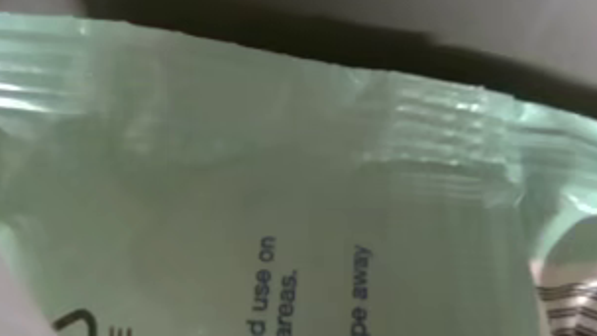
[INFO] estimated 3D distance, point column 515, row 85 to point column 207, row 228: 41 mm
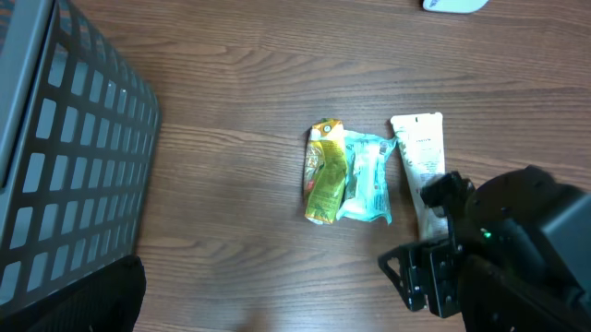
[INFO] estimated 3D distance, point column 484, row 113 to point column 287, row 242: 350 mm
